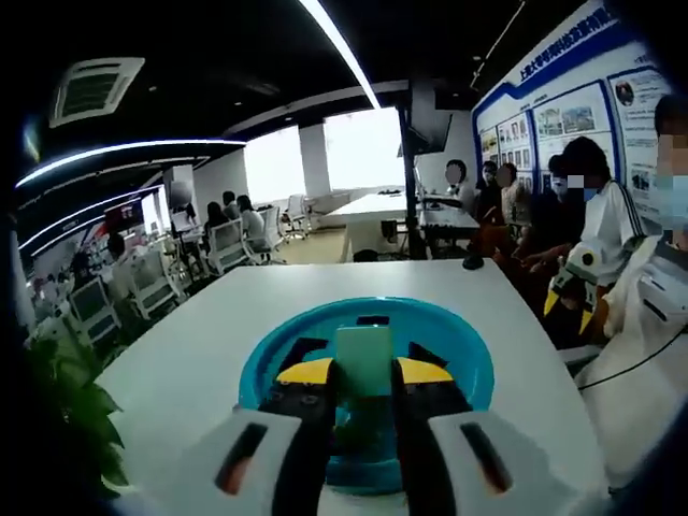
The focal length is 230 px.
The surface at (433,213) vs the surface at (329,335): how much deeper into the scene is the first in centimeters? A rough figure will do.
Around 95 cm.

Which sits in front relative to the camera, the surface at (358,174) or the surface at (404,135)?
The surface at (404,135).

Tell me how far it is between the surface at (358,174) and the surface at (425,340). [centimeters] A rough figure will do.
Around 478 cm.

